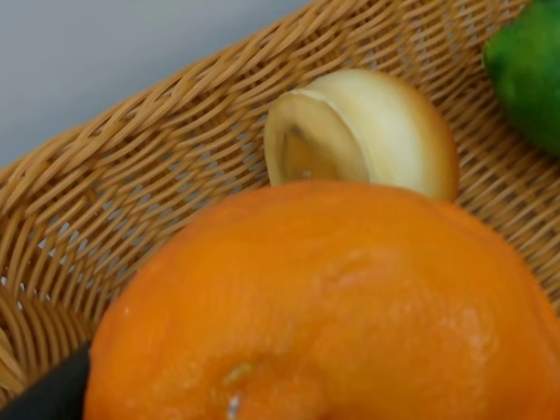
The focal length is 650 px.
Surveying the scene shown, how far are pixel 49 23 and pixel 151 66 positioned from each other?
0.050 meters

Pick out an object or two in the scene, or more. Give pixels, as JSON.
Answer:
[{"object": "orange mandarin", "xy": [332, 324]}, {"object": "basket floor", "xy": [64, 248]}, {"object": "pale peach-like fruit", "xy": [359, 135]}]

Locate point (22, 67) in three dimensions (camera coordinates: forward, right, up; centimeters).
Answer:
(27.3, -10.5, 5.8)

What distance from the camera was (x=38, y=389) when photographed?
10.1 centimetres

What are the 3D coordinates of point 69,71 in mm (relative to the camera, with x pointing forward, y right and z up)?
(284, -90, 59)

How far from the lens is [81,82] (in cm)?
29.1

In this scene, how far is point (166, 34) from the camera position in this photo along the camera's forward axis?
296 mm

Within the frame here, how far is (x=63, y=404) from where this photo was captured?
9.7 cm

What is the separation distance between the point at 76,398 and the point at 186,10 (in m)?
0.226

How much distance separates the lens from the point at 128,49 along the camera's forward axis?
29.1 cm

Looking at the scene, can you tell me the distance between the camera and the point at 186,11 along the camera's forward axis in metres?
0.293

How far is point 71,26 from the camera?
272 millimetres

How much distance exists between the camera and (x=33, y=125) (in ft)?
0.964
